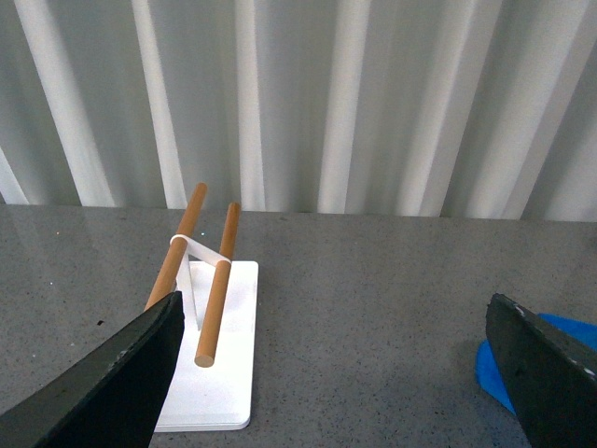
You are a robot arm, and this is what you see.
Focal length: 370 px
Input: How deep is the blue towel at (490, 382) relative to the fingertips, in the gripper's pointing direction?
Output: 0.172 m
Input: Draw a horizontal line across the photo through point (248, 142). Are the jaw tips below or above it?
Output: below
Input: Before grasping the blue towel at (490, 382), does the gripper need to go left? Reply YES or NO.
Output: NO
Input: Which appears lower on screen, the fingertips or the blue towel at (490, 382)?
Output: the blue towel at (490, 382)
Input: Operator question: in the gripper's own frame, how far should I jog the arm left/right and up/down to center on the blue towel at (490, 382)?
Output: right by 0.188 m, then down by 0.255 m
